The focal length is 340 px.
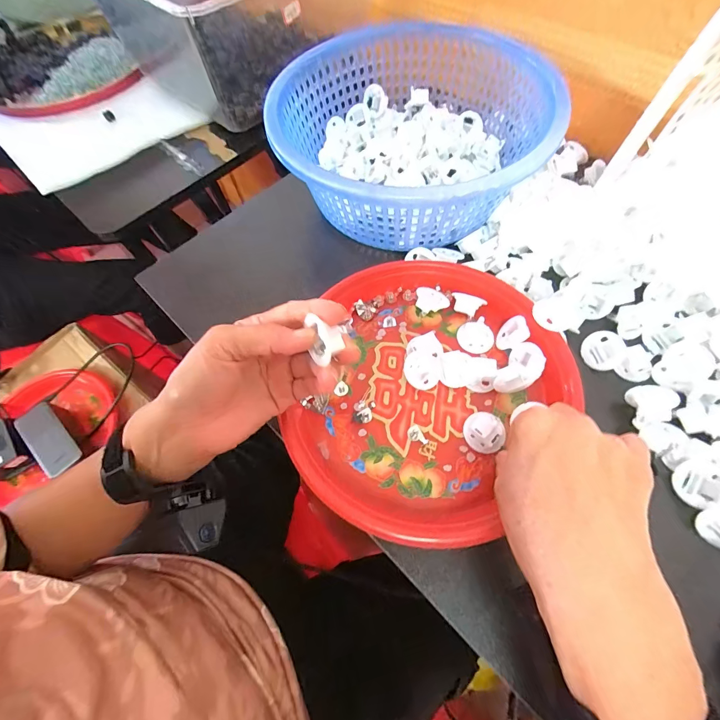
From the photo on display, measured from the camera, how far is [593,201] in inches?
13.19

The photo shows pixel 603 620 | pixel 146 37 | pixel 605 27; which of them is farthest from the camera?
pixel 146 37

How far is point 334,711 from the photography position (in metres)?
0.36

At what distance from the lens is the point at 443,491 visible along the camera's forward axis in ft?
0.88

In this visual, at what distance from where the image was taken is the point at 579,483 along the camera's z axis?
16.8 cm

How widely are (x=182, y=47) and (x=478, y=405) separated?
2.007 feet

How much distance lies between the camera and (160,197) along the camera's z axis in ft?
1.51

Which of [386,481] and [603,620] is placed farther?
[386,481]

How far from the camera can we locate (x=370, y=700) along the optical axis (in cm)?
36.0

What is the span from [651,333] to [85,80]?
811 millimetres

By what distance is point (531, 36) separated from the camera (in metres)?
0.40

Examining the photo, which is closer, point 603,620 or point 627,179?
point 603,620

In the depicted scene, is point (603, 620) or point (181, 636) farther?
point (181, 636)

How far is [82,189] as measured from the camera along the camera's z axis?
0.44m

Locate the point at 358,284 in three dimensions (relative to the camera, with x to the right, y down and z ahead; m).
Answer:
(-0.001, -0.074, 0.336)

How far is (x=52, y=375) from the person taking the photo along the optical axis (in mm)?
618

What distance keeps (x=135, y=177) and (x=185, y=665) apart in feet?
1.78

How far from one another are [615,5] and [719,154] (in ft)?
0.63

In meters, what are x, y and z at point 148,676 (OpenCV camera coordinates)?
(-0.130, 0.194, 0.217)

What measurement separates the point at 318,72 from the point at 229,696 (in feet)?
1.85

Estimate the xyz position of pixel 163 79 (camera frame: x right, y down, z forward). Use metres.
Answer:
(-0.297, -0.426, 0.519)

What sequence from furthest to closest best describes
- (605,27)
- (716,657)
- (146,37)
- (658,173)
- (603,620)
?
1. (146,37)
2. (605,27)
3. (658,173)
4. (716,657)
5. (603,620)

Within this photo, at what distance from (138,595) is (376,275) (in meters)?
0.33
